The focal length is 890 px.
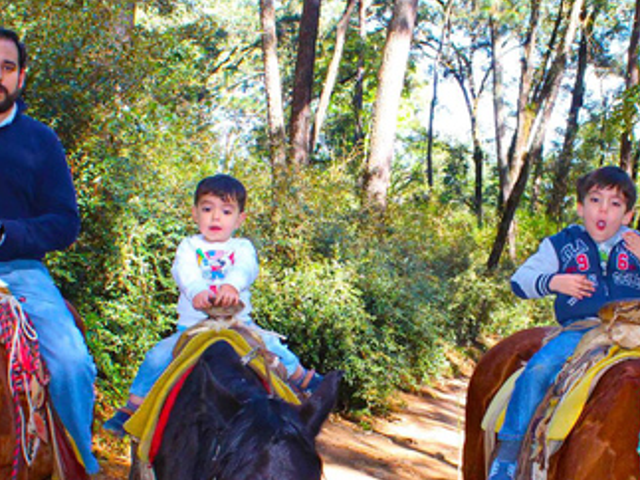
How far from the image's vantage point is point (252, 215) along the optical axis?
15.1 metres

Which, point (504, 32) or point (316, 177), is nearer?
point (316, 177)

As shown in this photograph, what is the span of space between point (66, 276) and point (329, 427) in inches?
220

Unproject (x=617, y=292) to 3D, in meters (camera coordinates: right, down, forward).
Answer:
(1.52, 0.27, 4.45)

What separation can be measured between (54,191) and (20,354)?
3.07ft

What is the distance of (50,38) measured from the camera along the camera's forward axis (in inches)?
391

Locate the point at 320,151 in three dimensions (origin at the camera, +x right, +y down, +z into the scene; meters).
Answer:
(0.06, -4.59, 47.37)

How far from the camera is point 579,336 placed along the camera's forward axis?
4.36 metres

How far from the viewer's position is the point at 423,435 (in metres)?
14.5

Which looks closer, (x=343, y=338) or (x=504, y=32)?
(x=343, y=338)

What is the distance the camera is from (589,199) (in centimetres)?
436

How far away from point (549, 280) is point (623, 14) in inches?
1552

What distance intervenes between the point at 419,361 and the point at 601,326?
13.7 meters

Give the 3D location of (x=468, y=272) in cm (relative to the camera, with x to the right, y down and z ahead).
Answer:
(405, 91, 2390)

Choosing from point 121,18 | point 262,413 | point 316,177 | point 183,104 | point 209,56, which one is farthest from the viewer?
point 209,56

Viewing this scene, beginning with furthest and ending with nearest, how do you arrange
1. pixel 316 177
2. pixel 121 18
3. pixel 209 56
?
pixel 209 56
pixel 316 177
pixel 121 18

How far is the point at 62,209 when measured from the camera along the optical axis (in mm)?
4561

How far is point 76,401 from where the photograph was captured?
4.25 meters

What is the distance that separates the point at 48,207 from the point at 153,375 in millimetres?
1087

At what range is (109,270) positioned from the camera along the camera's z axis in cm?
1016

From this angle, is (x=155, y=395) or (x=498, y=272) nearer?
(x=155, y=395)

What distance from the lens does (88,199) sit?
10014mm

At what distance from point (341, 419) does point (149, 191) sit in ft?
17.7
